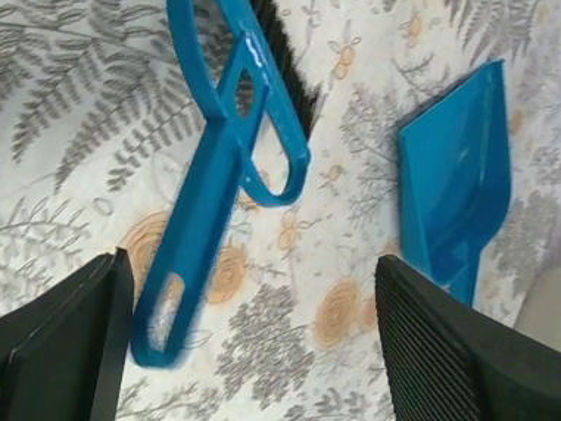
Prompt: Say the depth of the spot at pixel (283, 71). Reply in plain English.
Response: The spot at pixel (283, 71) is at a depth of 0.270 metres.

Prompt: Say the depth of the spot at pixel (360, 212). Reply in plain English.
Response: The spot at pixel (360, 212) is at a depth of 0.351 metres.

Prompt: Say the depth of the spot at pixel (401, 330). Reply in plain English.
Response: The spot at pixel (401, 330) is at a depth of 0.121 metres.

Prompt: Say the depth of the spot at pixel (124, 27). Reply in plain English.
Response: The spot at pixel (124, 27) is at a depth of 0.205 metres.

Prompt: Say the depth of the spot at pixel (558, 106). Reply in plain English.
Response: The spot at pixel (558, 106) is at a depth of 0.545 metres.

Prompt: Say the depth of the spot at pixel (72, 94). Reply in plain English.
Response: The spot at pixel (72, 94) is at a depth of 0.199 metres.

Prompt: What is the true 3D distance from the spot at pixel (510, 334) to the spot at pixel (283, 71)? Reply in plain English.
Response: From the spot at pixel (510, 334) to the spot at pixel (283, 71) it is 0.194 metres.

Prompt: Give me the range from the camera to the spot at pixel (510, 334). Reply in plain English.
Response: From where the picture was taken, the spot at pixel (510, 334) is about 0.096 metres away.

